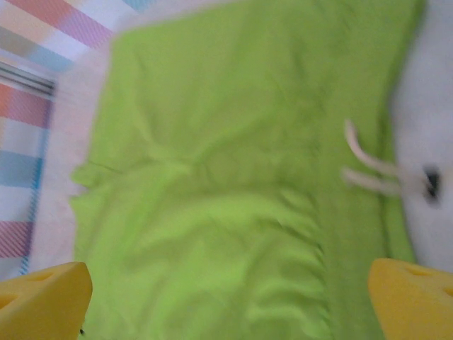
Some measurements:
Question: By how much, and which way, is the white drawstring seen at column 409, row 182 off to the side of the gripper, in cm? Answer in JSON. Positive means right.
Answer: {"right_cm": 14.1}

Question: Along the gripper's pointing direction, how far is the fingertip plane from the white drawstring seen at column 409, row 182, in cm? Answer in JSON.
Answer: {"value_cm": 11.8}

